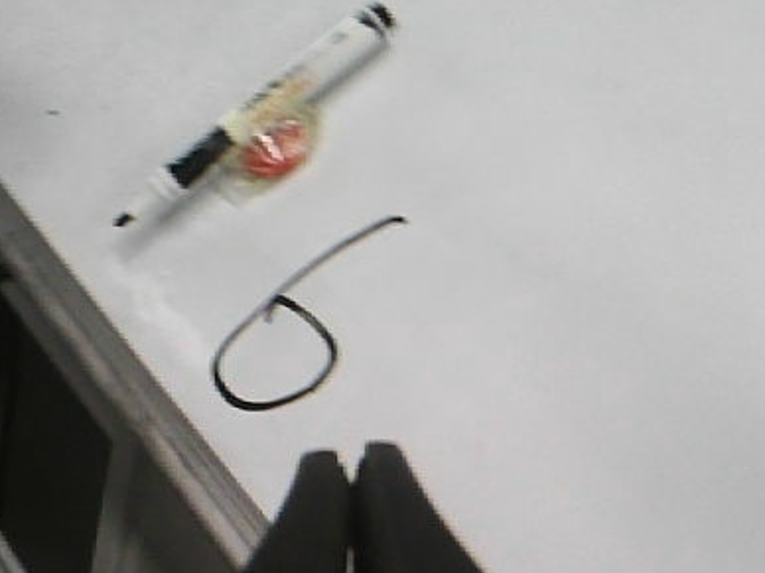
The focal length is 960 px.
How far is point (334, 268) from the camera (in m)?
0.384
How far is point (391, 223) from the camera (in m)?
0.382
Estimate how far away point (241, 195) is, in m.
0.411
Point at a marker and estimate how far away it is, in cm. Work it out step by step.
Pixel: (355, 40)
Edge pixels: (119, 226), (389, 13)
Apparent span = √((389 − 119)² + (226 − 13)²) = 344 px
Physical span ≈ 14.5 cm
Depth = focal length × physical span / apparent span = 960 × 14.5 / 344 = 40.5 cm
